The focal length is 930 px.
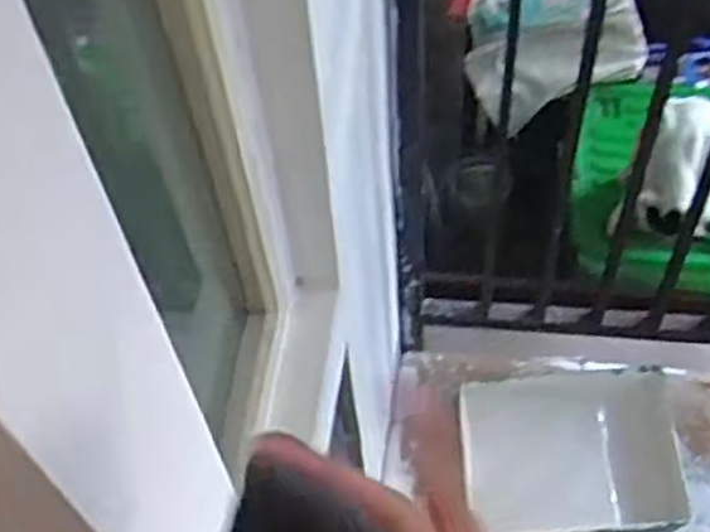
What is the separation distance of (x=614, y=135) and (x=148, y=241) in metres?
1.285

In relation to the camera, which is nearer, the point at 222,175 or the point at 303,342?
the point at 222,175

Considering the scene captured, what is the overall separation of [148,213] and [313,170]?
0.178 meters

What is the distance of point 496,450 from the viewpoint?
1477 millimetres

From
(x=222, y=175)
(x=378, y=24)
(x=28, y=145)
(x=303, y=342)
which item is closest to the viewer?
(x=28, y=145)

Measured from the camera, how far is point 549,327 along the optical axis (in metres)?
1.540

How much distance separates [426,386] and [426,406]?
3.5cm

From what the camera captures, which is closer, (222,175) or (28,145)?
(28,145)

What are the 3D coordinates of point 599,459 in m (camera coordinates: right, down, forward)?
(0.397, 0.315, 1.461)

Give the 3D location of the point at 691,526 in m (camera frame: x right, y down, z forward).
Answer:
(0.531, 0.413, 1.398)

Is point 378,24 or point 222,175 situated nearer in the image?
point 222,175

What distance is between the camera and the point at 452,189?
1874 mm

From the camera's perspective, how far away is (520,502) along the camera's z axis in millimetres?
1453

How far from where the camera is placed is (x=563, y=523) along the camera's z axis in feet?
4.723

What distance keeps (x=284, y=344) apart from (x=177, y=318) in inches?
4.32

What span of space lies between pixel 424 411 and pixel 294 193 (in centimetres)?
79.4

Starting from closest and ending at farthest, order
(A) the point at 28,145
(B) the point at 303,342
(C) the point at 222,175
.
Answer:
(A) the point at 28,145, (C) the point at 222,175, (B) the point at 303,342

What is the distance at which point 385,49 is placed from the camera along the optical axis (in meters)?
1.052

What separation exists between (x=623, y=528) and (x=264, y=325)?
868 millimetres

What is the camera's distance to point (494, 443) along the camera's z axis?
1.480 m

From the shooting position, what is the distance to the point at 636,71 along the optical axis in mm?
1878

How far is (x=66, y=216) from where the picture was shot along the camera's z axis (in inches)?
13.09

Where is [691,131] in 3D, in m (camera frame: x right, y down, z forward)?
(0.580, -0.233, 1.544)
